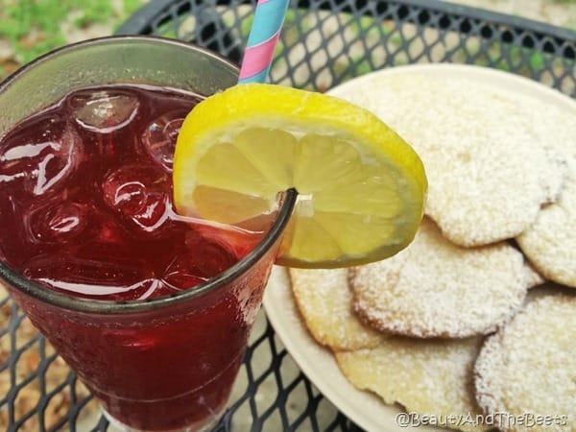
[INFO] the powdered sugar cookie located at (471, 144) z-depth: 37 cm
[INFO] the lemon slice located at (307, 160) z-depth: 27 cm
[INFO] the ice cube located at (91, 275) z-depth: 28 cm
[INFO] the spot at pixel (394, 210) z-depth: 28 cm
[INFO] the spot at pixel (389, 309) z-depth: 34 cm
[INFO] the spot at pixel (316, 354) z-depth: 34 cm
